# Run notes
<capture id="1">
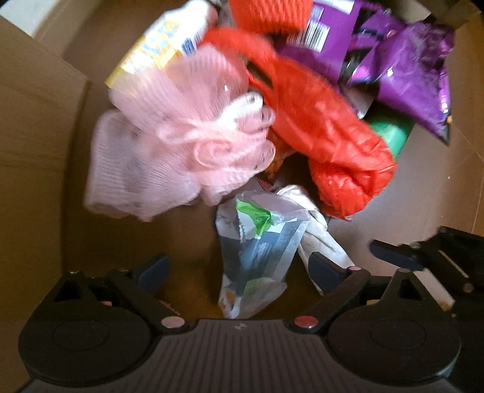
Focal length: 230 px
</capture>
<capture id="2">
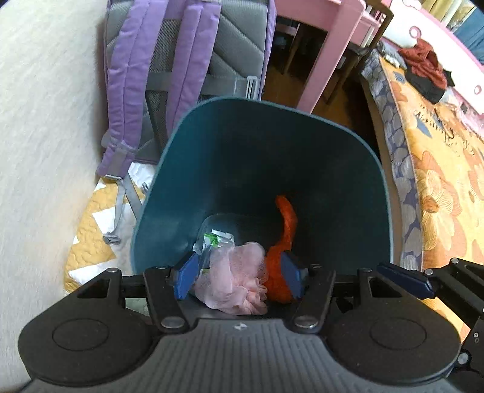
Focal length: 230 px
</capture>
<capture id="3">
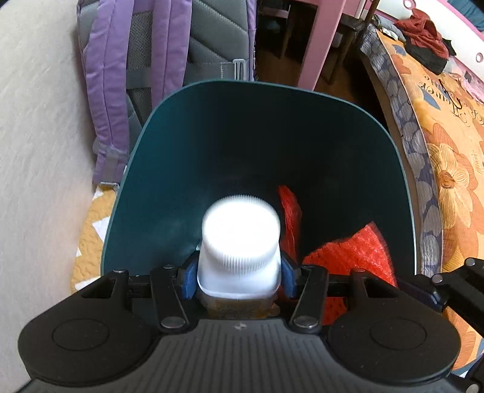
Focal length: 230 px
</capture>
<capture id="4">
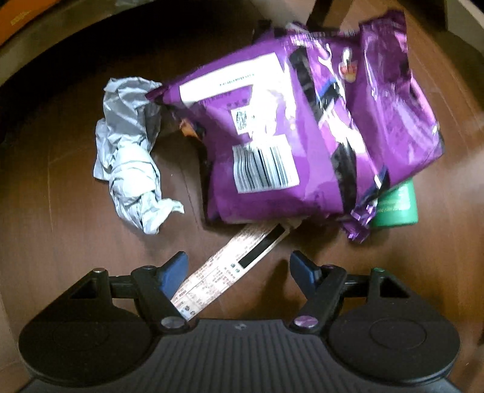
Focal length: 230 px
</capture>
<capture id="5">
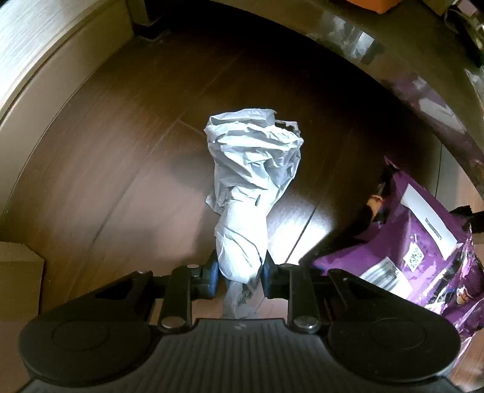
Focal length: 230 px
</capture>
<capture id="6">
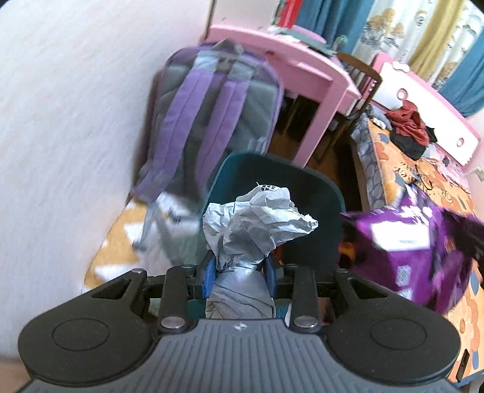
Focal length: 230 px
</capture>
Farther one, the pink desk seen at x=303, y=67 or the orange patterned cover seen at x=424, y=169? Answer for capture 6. The orange patterned cover
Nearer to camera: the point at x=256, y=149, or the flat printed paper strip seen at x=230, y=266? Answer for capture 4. The point at x=256, y=149
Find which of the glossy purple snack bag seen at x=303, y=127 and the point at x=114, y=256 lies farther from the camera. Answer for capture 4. The point at x=114, y=256
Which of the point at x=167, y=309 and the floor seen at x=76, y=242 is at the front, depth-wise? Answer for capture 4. The point at x=167, y=309
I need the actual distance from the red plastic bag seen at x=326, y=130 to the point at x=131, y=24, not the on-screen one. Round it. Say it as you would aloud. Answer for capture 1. Eleven inches
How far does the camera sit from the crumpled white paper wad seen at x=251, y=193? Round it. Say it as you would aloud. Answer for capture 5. Five inches
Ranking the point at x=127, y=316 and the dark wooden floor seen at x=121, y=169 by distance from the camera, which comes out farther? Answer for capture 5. The dark wooden floor seen at x=121, y=169
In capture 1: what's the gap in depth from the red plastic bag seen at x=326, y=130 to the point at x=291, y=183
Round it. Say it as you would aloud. Three inches
